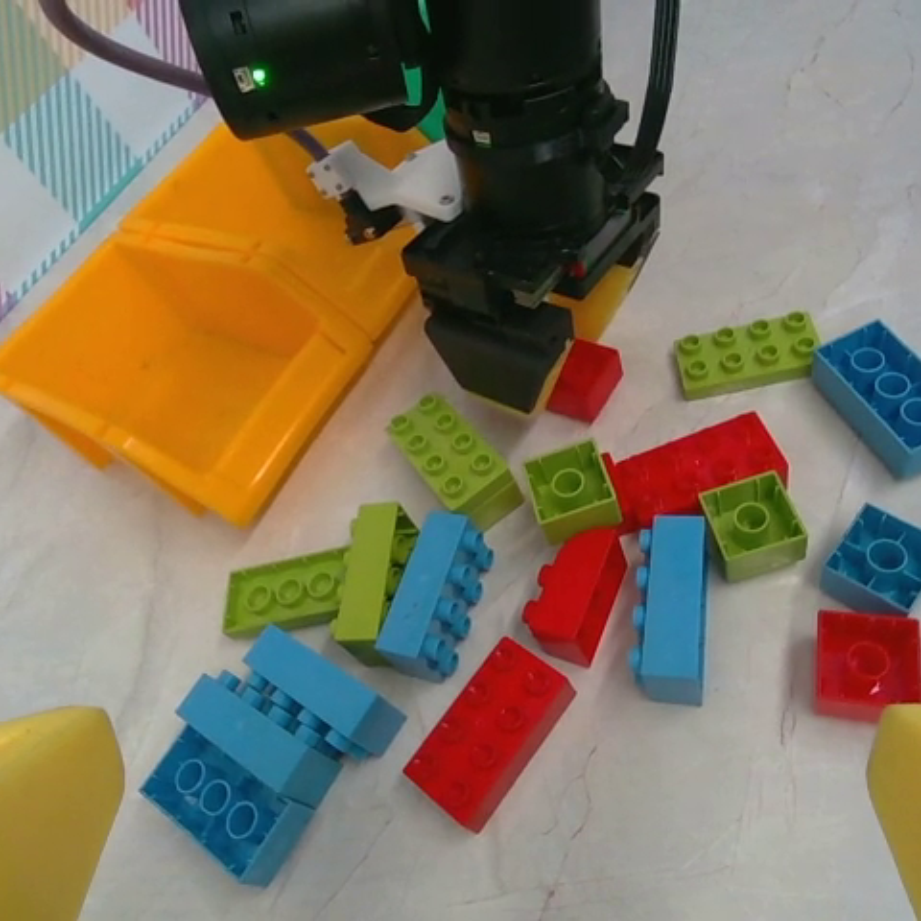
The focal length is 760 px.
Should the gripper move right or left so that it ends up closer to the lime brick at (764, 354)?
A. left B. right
B

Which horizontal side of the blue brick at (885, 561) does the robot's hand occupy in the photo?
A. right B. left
B

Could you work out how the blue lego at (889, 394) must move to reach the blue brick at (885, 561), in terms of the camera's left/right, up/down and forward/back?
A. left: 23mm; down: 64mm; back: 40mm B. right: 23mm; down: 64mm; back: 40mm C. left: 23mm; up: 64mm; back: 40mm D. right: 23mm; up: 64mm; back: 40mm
A

